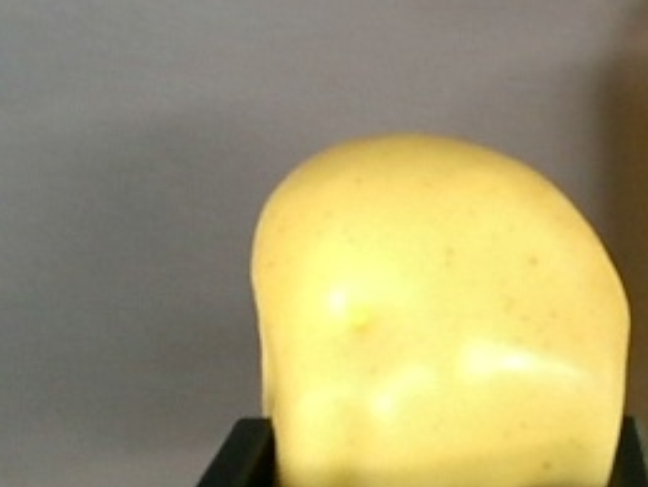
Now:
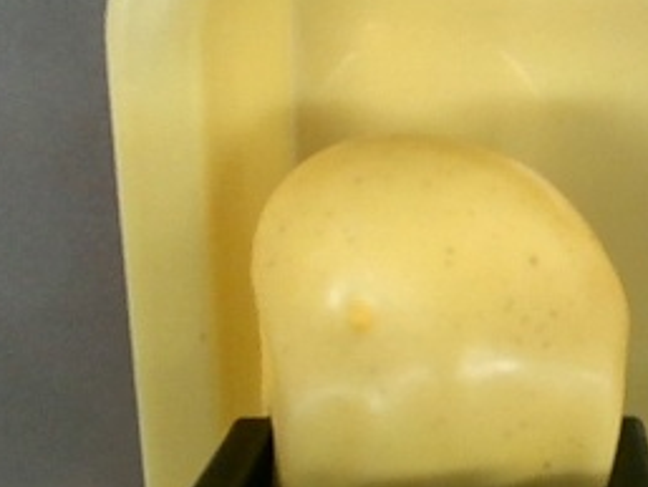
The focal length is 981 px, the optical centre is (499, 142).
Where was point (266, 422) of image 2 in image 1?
on the gripper
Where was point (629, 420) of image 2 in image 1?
on the gripper
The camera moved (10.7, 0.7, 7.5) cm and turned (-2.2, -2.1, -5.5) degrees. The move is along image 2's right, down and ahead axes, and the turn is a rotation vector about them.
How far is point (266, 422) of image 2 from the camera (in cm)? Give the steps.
Same point in image 1: it moves with the camera, so can't triangulate
Depth ≈ 15.7 cm
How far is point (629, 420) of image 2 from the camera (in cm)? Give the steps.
Same point in image 1: it moves with the camera, so can't triangulate
Depth ≈ 15.8 cm
